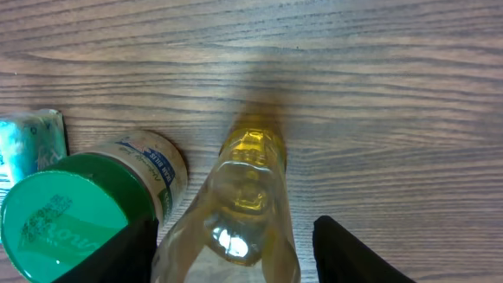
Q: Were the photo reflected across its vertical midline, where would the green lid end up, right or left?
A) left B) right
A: B
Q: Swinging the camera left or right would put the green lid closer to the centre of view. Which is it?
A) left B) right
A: A
